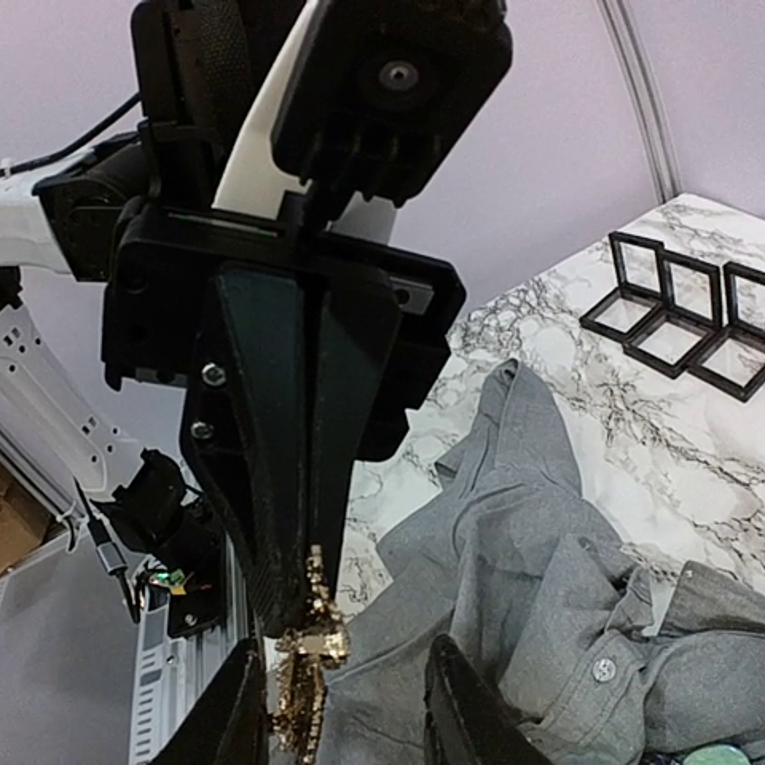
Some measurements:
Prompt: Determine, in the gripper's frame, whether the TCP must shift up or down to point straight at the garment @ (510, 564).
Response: down

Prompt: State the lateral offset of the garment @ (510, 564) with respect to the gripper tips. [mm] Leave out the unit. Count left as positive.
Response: -118

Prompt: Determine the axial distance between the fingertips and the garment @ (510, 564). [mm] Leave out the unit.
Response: 196

